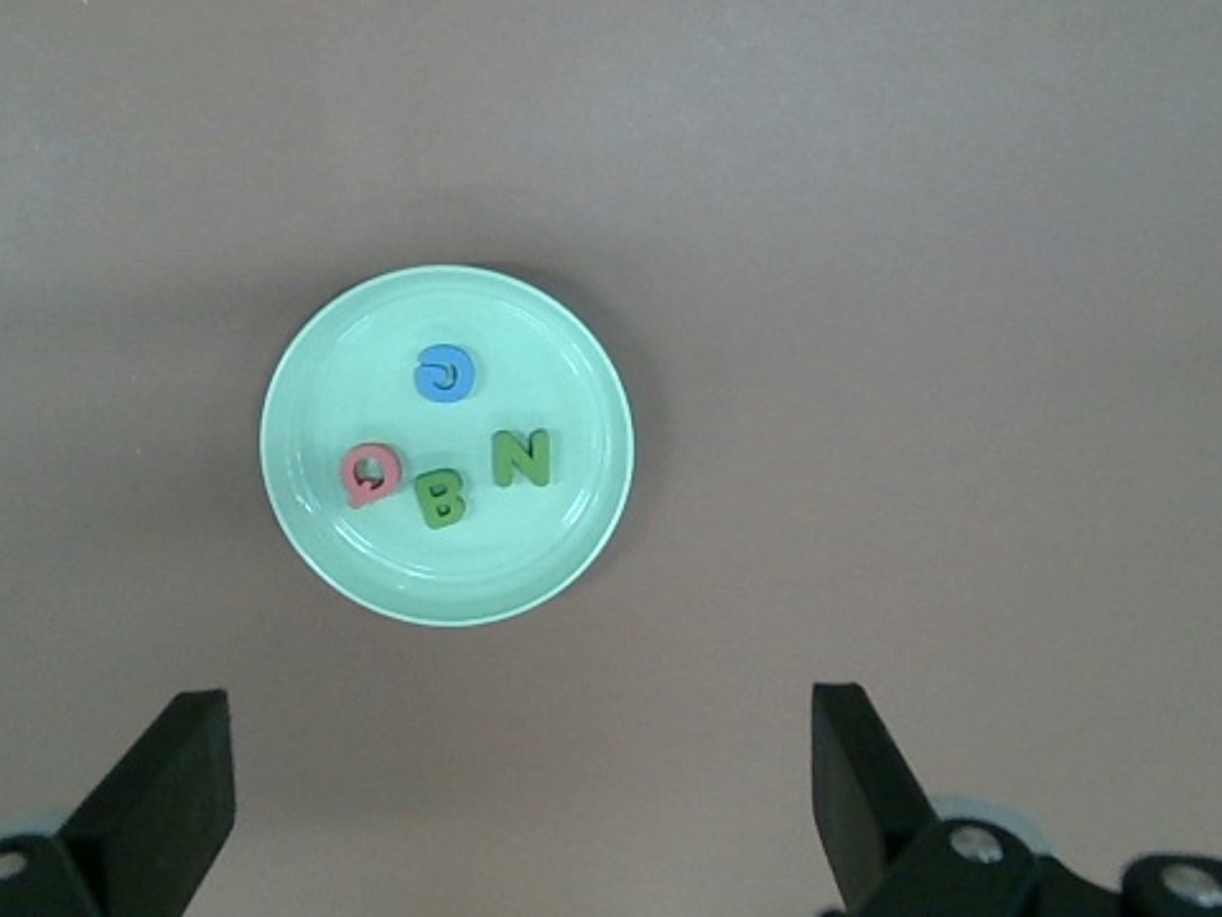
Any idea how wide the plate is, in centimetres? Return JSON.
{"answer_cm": 19.9}

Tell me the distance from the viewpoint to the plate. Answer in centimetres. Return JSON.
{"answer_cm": 54.7}

